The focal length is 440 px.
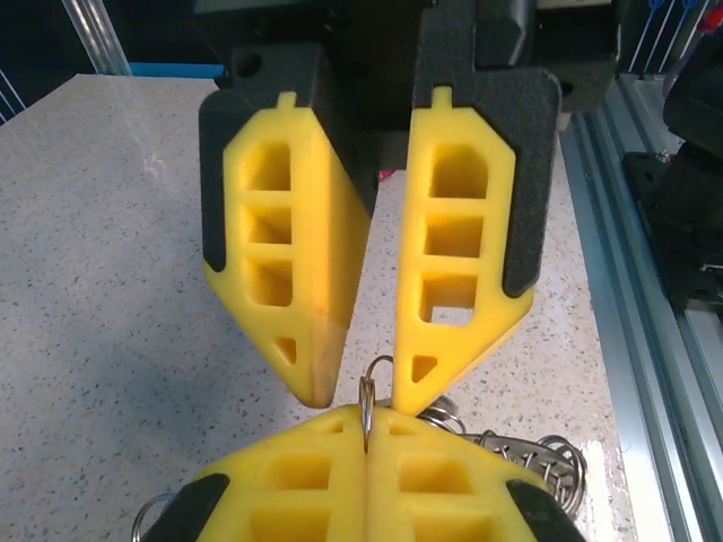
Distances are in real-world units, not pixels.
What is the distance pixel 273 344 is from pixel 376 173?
0.075 m

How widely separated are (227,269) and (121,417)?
24.7 cm

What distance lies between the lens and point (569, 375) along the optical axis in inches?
11.33

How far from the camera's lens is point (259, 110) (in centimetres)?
9.0

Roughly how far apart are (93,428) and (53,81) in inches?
23.47

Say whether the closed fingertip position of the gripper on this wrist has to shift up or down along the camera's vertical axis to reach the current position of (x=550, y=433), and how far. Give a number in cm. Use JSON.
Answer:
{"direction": "down", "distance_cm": 6.4}

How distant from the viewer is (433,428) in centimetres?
8.0

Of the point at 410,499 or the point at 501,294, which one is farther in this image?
the point at 501,294

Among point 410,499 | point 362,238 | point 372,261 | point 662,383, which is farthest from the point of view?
point 372,261

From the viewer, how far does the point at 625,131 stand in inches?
19.38

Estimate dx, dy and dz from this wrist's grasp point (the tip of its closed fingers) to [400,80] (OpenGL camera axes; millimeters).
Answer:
(8, 81, -15)

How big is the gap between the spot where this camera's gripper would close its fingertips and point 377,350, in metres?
0.217

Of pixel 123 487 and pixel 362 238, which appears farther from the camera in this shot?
pixel 123 487

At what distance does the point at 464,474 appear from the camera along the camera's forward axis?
6.8cm

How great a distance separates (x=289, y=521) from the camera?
6.0cm

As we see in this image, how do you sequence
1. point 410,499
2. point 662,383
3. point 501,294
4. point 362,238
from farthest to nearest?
point 662,383 → point 362,238 → point 501,294 → point 410,499

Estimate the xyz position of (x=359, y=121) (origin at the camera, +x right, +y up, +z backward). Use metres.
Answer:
(0.000, 0.042, -0.122)

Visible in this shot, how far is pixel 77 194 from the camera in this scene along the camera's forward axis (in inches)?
18.01

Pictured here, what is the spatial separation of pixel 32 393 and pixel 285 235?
0.301 meters

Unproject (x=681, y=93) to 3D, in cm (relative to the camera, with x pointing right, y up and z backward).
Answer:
(22.6, 12.5, -30.7)

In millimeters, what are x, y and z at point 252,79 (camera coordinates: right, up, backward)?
(-23, 41, -93)

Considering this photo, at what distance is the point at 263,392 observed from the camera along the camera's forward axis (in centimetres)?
29.1

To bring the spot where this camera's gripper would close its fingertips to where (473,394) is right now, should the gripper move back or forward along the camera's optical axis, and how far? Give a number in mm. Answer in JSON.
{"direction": "forward", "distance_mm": 189}

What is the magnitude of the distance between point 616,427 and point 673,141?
0.364 meters

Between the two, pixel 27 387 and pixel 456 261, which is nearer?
pixel 456 261

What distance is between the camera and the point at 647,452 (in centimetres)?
25.4

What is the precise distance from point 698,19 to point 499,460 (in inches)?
26.99
